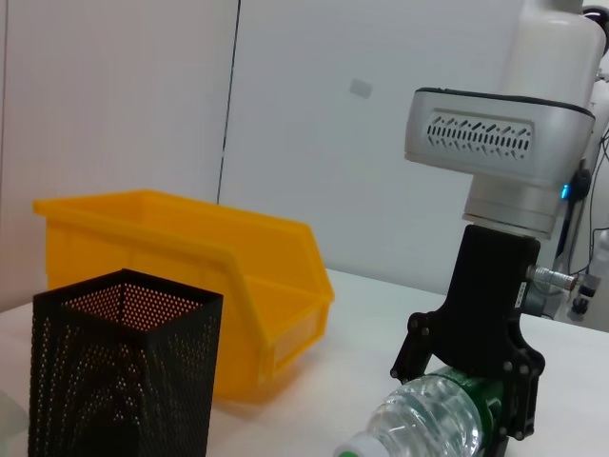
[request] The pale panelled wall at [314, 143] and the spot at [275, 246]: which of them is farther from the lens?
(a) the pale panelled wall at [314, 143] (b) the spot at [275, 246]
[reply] a
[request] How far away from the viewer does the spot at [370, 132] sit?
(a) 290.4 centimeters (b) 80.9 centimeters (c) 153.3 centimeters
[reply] b
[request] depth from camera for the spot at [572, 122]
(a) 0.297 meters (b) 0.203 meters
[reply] a
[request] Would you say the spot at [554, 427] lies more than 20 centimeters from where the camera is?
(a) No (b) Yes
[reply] b
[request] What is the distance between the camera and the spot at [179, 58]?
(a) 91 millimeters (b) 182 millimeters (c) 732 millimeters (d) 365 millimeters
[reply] c
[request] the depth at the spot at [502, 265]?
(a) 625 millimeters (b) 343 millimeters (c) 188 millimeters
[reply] b
